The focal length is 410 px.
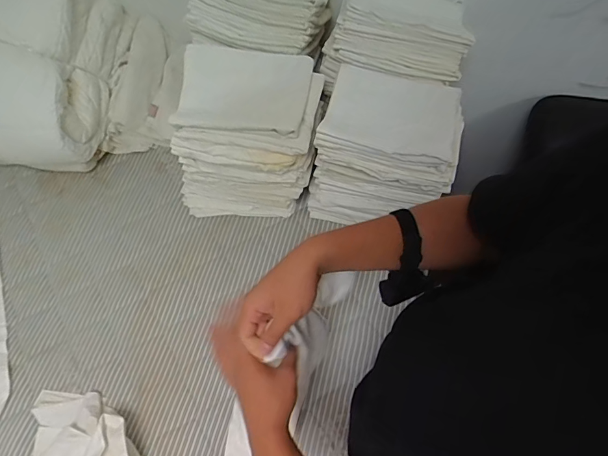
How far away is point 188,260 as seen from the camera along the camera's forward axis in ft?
3.368

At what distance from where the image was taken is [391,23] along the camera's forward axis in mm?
813

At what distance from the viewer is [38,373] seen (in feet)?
3.023

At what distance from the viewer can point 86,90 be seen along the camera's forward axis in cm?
102.5

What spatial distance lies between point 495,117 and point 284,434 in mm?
1113

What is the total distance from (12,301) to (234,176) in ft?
2.083

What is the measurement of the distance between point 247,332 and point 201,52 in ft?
1.937

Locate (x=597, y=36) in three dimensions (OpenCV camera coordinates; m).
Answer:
(0.695, -0.454, 0.980)

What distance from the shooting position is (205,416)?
2.845 ft

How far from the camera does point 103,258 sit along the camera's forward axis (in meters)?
1.040

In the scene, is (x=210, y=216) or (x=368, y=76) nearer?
(x=368, y=76)

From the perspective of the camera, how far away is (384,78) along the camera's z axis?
86.4 centimetres

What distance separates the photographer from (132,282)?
39.96 inches

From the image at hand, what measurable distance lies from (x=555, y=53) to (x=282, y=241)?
821 millimetres

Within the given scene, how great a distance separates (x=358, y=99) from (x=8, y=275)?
946mm

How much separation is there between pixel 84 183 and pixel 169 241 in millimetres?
299

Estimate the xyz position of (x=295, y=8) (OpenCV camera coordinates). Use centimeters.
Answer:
(-1.6, -43.3, 81.9)

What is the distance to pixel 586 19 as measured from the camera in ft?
3.031

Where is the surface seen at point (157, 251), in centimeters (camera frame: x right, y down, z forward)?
(-36.8, 5.8, 104.3)

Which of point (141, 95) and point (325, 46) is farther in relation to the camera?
point (141, 95)
